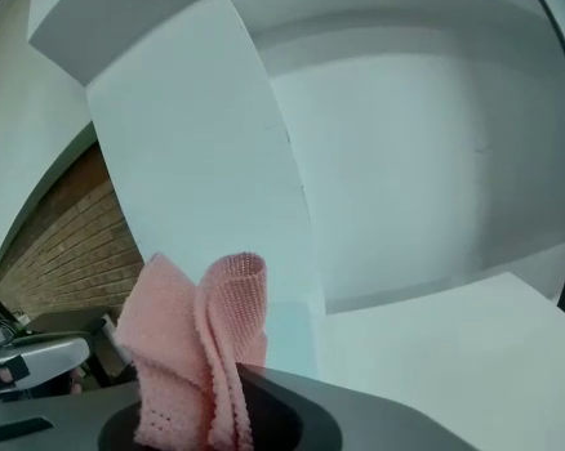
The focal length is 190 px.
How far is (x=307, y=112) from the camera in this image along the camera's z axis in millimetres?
501

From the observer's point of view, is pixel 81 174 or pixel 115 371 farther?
pixel 115 371

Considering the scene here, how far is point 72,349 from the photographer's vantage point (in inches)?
2.87

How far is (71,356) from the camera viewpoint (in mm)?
70

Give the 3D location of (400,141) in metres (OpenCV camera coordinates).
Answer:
(0.321, -0.232, 0.508)

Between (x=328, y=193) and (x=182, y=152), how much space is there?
0.370 m

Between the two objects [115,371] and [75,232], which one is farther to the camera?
[115,371]

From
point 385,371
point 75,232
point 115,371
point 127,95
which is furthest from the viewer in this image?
point 115,371

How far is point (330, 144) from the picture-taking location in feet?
1.693

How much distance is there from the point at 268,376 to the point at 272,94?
1.263 feet

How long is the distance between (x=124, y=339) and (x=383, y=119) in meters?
0.649

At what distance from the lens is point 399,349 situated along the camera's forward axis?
0.950 ft

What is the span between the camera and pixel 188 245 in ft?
1.251

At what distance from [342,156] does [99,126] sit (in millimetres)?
612

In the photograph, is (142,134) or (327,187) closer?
(142,134)

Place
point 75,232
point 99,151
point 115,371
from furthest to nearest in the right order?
point 115,371
point 75,232
point 99,151

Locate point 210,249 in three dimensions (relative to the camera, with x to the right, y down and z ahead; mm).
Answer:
(-146, 47, 380)

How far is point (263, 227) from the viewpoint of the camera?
0.365 m

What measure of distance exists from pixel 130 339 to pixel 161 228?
382 millimetres

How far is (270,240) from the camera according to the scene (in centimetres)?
36.9

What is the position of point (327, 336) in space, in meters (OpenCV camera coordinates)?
(0.094, 0.209, 0.341)

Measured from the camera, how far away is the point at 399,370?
251mm

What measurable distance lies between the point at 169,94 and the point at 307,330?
1.728 feet
